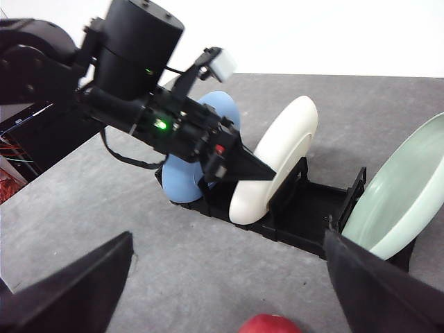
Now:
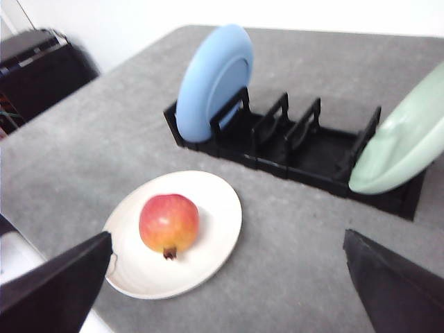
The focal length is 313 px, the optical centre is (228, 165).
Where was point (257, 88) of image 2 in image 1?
[251, 137]
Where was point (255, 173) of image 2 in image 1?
[245, 234]
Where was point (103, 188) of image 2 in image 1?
hidden
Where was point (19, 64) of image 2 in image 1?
[33, 114]
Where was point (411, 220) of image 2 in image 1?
hidden
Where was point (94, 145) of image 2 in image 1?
[92, 203]
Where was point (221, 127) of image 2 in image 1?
[210, 187]
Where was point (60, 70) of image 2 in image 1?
[72, 117]
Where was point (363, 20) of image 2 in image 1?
[353, 63]
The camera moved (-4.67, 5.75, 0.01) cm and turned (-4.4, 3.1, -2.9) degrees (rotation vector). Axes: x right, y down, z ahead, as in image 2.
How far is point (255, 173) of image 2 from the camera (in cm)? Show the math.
In image 1: (245, 234)
Lens distortion: small
Without the rotation = (245, 234) rotated by (4.4, -3.1, 2.9) degrees = (225, 209)
Shift in y = 209 - 173 = 36 px
Pixels from centre = 209 - 165 = 44 px
Depth = (focal length * move down - pixels from centre * move ahead) / shift = (313 * 5.75 - 44 * 0.01) / 36 = (1799.75 - 0.44) / 36 = 1799.31 / 36 = 50.0 cm
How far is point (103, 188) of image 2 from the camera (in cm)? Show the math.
In image 1: hidden, so can't triangulate
Depth by eye ~ 55.7 cm
